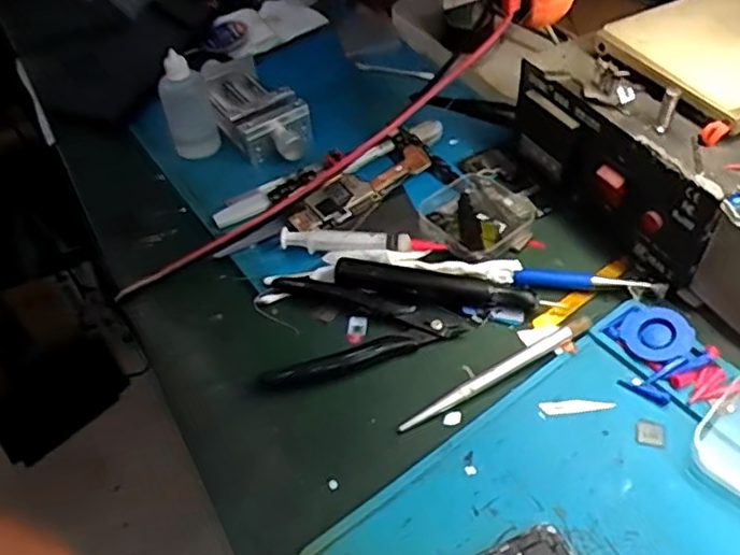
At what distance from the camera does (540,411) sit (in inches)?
14.98

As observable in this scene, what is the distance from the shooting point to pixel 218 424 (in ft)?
1.278

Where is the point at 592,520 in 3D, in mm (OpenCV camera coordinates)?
(108, 118, 342)

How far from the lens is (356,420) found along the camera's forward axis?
389mm

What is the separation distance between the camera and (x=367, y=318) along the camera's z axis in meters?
0.436

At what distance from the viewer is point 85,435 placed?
123.2 centimetres

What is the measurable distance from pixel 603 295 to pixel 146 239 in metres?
0.310

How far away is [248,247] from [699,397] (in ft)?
0.959

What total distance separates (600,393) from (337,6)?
50.7 cm

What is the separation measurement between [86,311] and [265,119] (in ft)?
2.885

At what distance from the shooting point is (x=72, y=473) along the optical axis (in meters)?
1.210

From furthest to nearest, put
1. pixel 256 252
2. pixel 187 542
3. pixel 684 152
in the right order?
pixel 187 542 → pixel 256 252 → pixel 684 152

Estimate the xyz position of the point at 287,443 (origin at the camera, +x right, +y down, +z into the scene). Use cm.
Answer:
(-4.5, 9.0, 38.1)

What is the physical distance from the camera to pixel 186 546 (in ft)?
3.875

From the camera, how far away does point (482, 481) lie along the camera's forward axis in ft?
1.176

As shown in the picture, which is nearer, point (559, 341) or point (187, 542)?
point (559, 341)

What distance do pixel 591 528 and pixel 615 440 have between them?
51 millimetres

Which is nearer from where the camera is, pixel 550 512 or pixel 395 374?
pixel 550 512

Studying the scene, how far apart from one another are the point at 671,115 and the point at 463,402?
0.200 meters

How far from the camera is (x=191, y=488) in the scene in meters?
1.203

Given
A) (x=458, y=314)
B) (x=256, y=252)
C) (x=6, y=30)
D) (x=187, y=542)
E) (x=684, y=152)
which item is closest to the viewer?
(x=684, y=152)

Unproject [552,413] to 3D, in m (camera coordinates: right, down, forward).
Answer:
(0.099, 0.074, 0.381)

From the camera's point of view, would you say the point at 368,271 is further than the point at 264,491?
Yes
